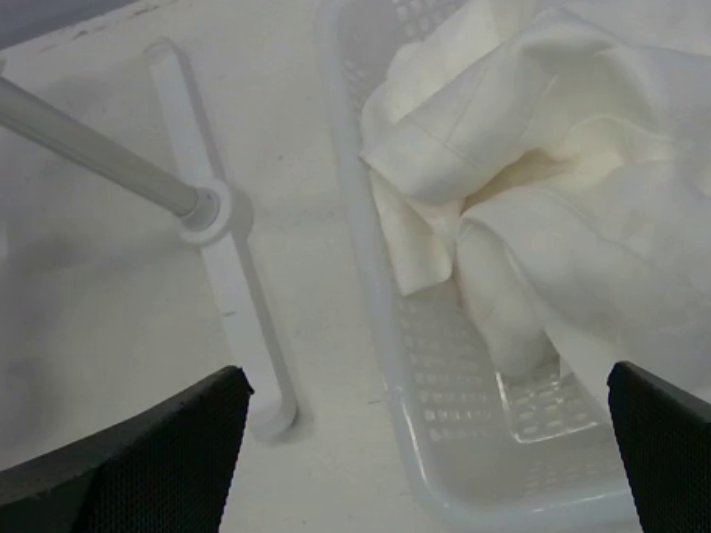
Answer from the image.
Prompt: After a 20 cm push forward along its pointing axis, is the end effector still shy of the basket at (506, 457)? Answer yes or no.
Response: No

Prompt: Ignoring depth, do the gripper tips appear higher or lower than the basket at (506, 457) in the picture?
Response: Higher

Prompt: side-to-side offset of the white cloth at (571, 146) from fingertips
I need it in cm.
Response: Right 7.7 cm

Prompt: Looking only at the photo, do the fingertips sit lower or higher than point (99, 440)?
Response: Higher

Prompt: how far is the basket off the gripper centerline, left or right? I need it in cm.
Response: Right 4.4 cm

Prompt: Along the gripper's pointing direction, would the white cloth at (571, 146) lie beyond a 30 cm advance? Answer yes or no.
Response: No

